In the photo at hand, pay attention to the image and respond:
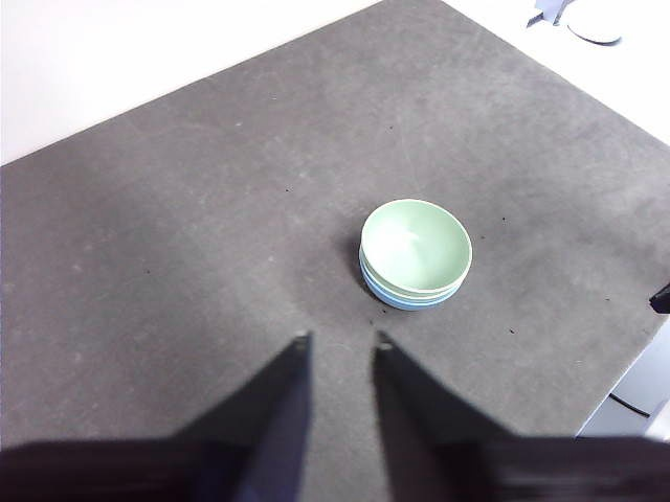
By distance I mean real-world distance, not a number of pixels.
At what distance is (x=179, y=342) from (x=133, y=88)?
0.440 m

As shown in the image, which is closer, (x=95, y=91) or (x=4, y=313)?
(x=4, y=313)

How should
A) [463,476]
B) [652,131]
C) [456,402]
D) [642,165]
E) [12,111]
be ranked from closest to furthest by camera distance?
1. [463,476]
2. [456,402]
3. [12,111]
4. [642,165]
5. [652,131]

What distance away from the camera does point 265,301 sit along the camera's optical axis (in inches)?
24.18

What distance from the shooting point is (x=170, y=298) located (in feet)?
1.986

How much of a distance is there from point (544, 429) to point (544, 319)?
0.481 ft

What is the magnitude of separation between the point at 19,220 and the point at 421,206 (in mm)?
548

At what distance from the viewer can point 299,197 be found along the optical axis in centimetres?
71.7

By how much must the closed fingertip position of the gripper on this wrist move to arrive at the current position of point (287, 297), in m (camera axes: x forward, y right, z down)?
(0.488, -0.072, 0.033)

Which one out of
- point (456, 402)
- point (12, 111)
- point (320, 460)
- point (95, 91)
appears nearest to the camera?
point (456, 402)

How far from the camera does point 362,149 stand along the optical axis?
2.583ft

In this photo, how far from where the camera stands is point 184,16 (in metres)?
0.739

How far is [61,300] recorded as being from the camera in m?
0.591

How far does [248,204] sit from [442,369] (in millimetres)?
358

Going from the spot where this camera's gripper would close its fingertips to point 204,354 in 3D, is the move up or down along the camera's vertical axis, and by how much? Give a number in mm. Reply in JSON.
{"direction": "down", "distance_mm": 96}

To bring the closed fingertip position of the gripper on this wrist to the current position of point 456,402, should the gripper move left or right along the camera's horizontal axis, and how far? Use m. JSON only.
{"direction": "right", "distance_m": 0.022}

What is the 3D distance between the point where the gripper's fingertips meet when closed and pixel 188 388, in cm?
46.6

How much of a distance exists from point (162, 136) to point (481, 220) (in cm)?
51.6

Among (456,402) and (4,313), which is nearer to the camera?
(456,402)

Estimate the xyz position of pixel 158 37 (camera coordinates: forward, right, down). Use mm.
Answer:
(732, -282, -329)

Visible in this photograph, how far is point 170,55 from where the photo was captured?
770 mm

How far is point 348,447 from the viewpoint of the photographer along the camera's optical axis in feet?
1.715

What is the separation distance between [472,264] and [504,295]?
0.061m

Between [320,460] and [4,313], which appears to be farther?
[4,313]

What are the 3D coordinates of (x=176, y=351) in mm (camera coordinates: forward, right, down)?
(567, -198, 120)

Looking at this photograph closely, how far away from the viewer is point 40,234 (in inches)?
25.19

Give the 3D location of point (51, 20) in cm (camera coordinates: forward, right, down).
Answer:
(60.7, -37.2, -29.6)
